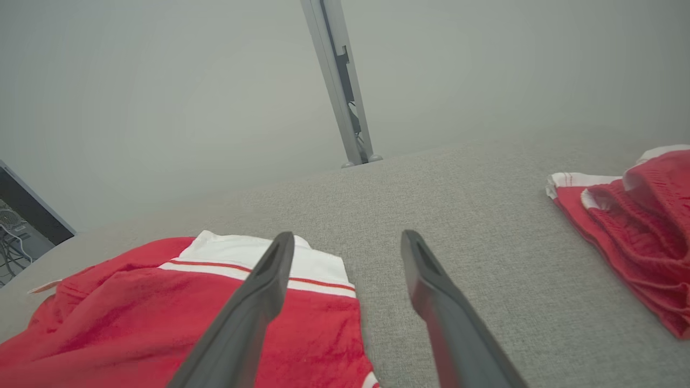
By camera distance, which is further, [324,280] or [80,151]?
[80,151]

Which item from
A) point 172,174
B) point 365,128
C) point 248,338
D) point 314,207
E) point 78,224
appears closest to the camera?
point 248,338

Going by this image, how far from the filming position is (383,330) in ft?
0.611

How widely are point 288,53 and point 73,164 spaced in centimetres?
69.7

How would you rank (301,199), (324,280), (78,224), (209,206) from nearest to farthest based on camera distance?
(324,280) → (301,199) → (209,206) → (78,224)

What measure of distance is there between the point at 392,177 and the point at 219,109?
0.504 meters

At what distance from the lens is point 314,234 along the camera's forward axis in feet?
0.957

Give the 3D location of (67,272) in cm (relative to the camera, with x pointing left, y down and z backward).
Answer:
(42.0, 8.7, -38.6)

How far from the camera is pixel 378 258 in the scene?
0.238m

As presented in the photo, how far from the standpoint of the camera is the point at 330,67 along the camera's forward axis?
1.931 ft

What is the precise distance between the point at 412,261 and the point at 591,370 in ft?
0.464

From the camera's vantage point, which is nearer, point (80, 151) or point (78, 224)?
point (80, 151)

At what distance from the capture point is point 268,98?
624 millimetres

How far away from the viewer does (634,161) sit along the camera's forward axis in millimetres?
267

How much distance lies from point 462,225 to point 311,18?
52.8 cm

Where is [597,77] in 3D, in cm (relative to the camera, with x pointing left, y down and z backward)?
(-56.0, -30.6, -56.3)

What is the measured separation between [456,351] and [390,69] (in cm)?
63.4

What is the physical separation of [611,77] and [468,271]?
27.68 inches

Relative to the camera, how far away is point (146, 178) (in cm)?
75.6

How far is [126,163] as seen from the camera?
726 millimetres

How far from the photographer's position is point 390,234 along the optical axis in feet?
0.855

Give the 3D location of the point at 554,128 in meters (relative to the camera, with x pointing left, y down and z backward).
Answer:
(-0.296, -0.122, -0.366)

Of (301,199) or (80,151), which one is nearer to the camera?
(301,199)
